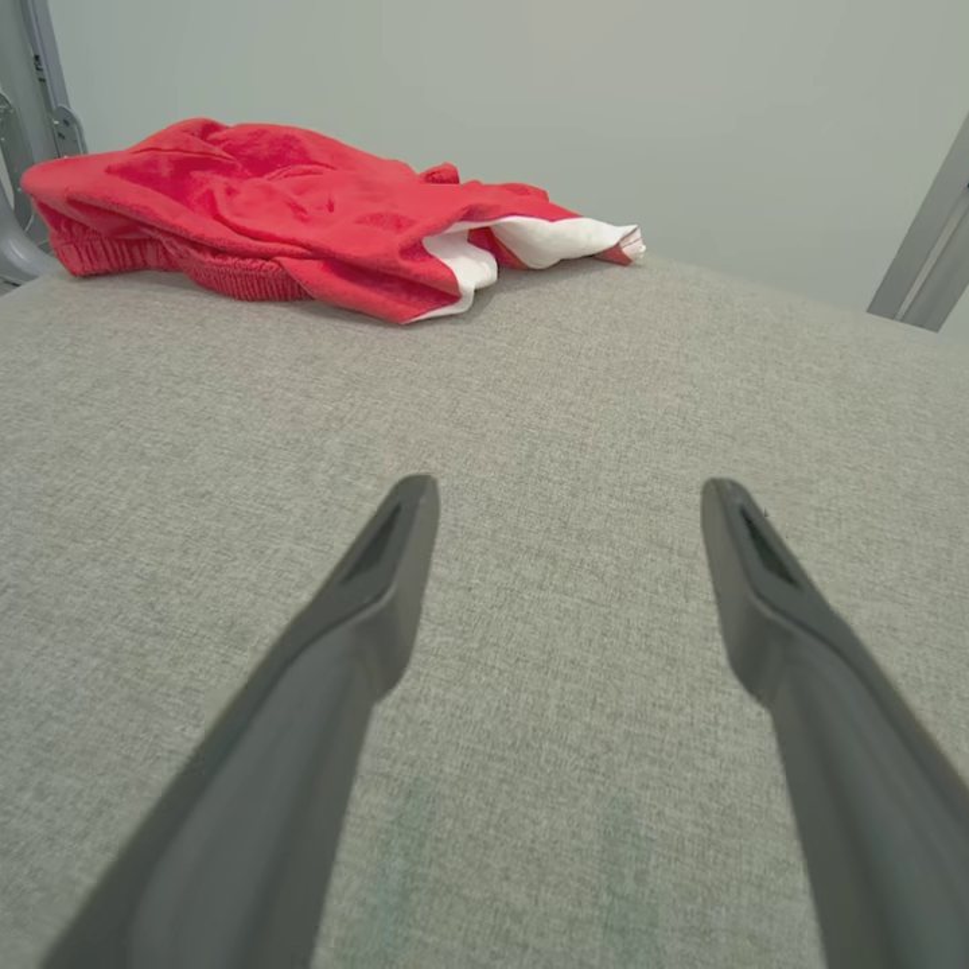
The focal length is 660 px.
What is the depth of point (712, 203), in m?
0.674
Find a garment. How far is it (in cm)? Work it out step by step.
Location: (253, 206)
Edges: (24, 177), (572, 258)
Apparent span = √((572 - 24)² + (258 - 177)²) = 554 px
Real span ≈ 25.8 cm
Distance from the camera = focal length · real span / apparent span = 660 · 25.8 / 554 = 30.7 cm
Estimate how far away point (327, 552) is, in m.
0.195
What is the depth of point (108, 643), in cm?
16.8
